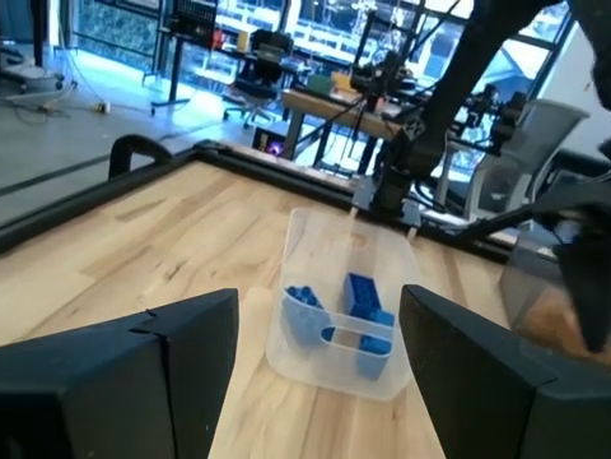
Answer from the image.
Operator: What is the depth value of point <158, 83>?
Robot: 177.0 in
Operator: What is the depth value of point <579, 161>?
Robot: 149.3 in
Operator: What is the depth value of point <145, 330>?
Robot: 2.6 in
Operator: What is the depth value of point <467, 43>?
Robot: 23.1 in
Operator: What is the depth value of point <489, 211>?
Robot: 88.4 in
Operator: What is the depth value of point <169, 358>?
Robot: 2.5 in
